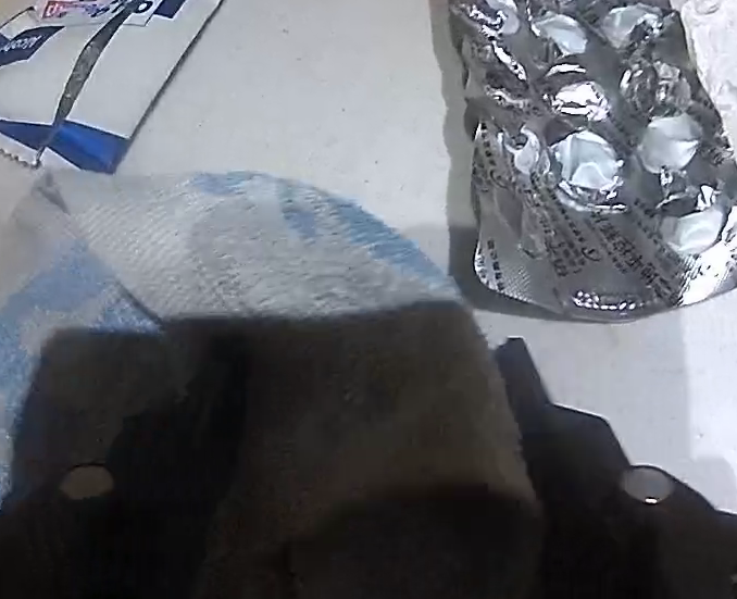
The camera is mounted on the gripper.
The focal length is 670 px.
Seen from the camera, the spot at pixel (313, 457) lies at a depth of 122 millimetres.
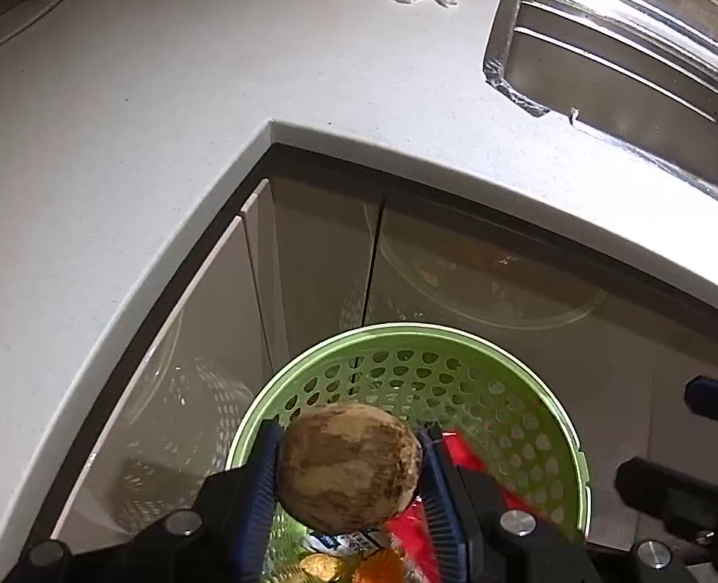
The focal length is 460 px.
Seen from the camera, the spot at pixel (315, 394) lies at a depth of 376 millimetres.
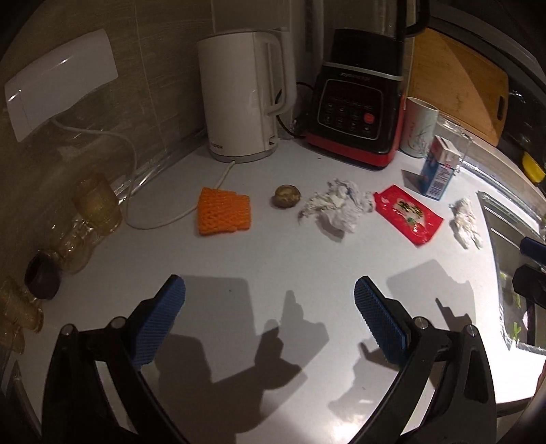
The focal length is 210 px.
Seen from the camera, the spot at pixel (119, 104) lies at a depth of 257 millimetres.
